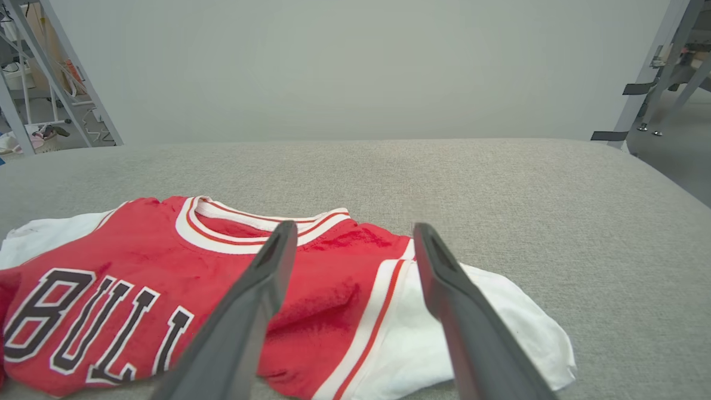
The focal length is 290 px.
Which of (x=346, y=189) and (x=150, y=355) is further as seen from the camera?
(x=346, y=189)

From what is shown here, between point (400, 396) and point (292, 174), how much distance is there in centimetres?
26.0

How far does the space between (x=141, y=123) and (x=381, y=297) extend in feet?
2.747

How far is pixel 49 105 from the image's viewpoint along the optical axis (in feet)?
6.758

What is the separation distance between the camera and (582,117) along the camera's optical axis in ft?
1.896

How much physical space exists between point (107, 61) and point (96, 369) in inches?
30.12

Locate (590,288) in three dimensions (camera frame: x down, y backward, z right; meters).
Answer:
(0.063, -0.209, 0.167)

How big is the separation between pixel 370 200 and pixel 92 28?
0.761 metres

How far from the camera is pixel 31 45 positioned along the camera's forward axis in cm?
100.9

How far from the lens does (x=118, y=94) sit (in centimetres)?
68.6

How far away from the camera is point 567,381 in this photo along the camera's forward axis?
0.156 meters

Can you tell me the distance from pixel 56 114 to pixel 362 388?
8.825 feet

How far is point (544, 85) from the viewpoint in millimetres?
551

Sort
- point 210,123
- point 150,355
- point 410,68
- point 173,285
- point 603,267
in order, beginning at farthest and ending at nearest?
point 210,123 → point 410,68 → point 603,267 → point 173,285 → point 150,355

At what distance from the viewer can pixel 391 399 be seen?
15.5cm

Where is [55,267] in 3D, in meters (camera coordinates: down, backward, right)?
(0.046, -0.184, -0.206)

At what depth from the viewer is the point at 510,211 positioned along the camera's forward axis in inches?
11.07

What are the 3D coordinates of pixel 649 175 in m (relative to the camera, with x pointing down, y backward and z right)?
(-0.029, -0.344, 0.346)

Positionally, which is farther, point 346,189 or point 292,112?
point 292,112

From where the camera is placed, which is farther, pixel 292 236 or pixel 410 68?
pixel 410 68

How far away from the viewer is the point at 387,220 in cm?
27.3

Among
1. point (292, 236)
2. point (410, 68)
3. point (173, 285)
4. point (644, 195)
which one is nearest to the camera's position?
point (292, 236)

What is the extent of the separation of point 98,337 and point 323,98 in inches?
21.75
